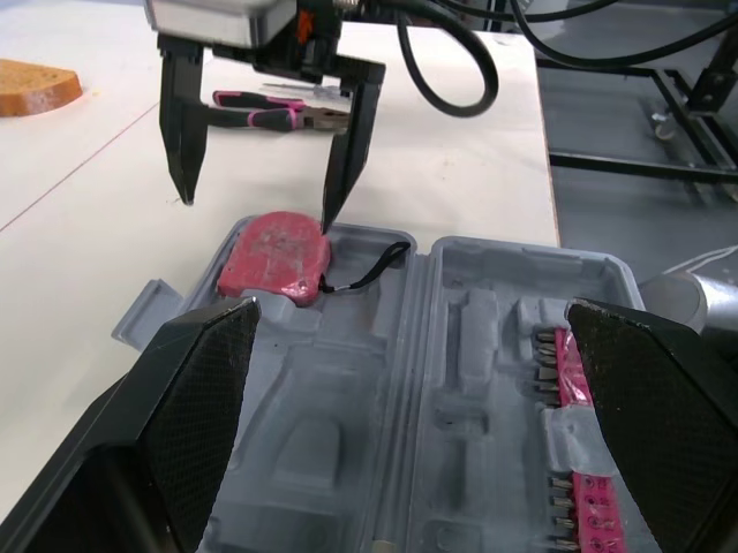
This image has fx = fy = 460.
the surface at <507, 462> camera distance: 7.7 inches
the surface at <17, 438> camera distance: 8.3 inches
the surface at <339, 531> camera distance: 6.8 inches
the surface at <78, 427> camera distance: 2.3 inches
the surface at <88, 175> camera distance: 14.6 inches
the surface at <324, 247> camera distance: 11.0 inches
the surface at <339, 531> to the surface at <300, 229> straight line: 6.8 inches
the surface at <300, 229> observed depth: 11.2 inches
